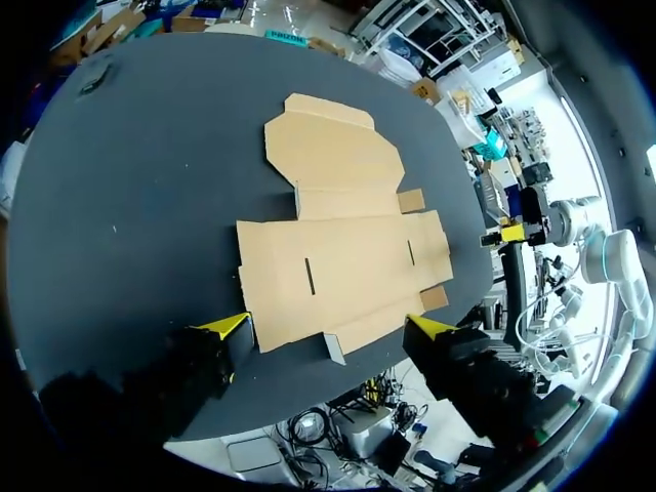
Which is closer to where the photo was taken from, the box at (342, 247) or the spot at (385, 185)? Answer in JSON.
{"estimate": "box at (342, 247)"}
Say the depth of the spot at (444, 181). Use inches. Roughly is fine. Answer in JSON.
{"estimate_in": 19}
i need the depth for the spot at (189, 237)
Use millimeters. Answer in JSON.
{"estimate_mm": 192}
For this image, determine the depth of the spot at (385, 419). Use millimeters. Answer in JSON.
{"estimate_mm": 722}
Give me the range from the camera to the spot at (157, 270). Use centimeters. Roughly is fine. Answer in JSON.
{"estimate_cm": 17}
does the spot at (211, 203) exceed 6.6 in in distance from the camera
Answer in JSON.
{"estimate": true}
